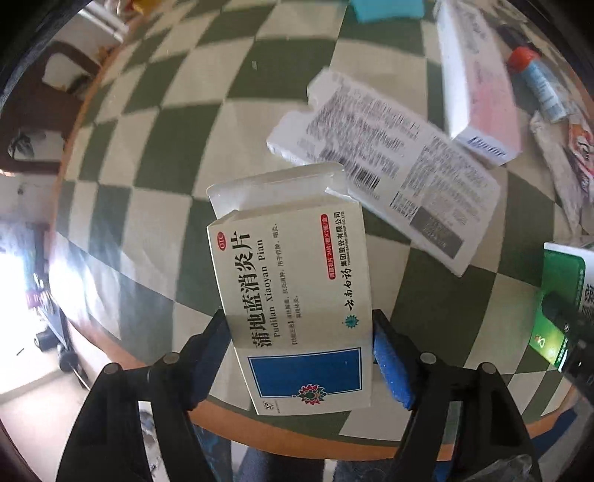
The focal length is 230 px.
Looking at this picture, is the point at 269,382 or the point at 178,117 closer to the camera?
the point at 269,382

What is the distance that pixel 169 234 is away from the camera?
18.7 cm

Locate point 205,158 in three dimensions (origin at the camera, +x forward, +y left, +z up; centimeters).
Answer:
(18.1, 8.9, 8.7)

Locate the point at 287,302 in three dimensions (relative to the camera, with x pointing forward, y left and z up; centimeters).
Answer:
(10.7, 0.7, -2.4)

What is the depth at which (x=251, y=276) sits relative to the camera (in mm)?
106

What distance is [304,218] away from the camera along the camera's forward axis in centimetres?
10.2

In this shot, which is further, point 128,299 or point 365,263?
point 128,299

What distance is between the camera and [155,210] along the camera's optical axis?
7.42 inches

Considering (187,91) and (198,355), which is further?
(187,91)

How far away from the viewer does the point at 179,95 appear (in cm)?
18.1

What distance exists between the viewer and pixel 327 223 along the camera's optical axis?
0.10 m

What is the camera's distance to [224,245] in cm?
10.5

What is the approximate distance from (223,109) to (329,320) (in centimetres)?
20.6

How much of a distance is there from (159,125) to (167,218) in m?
0.11

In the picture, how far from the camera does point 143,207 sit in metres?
0.19

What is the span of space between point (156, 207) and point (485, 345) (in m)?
0.35

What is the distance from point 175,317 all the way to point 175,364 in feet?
0.46

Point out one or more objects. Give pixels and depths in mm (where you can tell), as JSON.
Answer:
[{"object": "barcode", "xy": [363, 176]}, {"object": "long white-and-pink box", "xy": [479, 93]}, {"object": "green-and-cream checked tablecloth", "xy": [156, 156], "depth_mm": 187}, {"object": "blue rectangle", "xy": [303, 372], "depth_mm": 111}]
